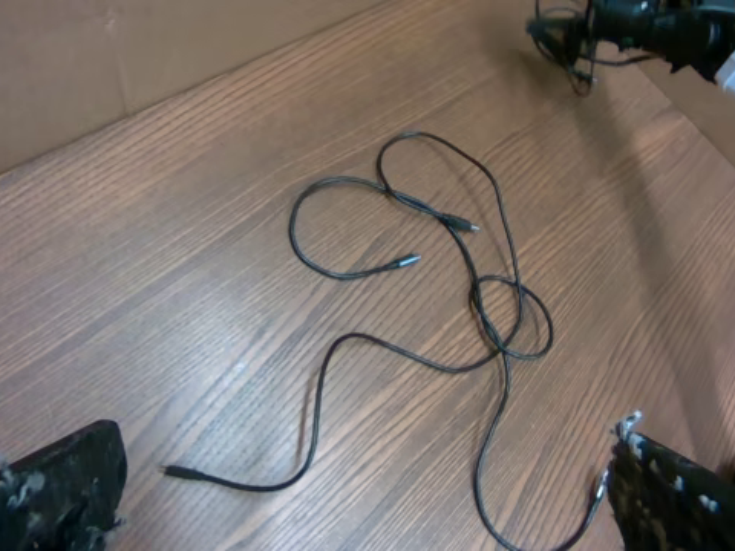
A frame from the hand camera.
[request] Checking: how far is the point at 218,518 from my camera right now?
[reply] 16 inches
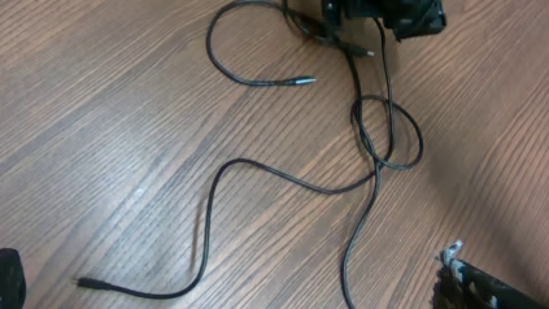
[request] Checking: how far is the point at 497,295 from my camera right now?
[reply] 3 inches
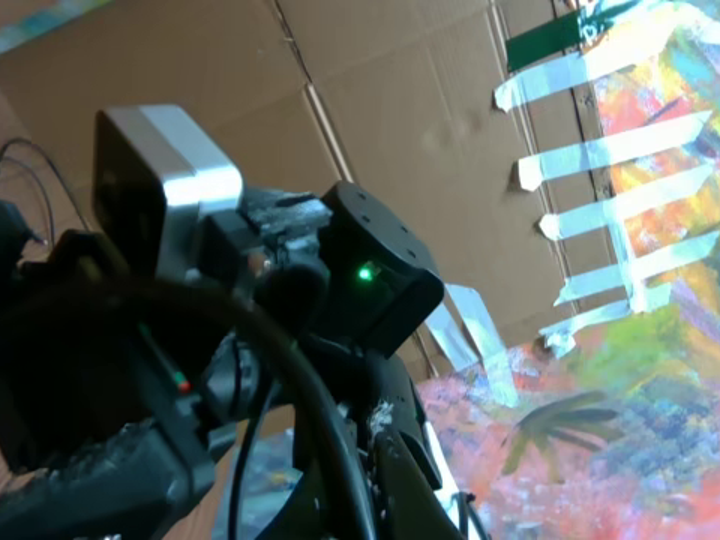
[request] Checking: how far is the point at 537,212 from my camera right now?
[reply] 34 inches
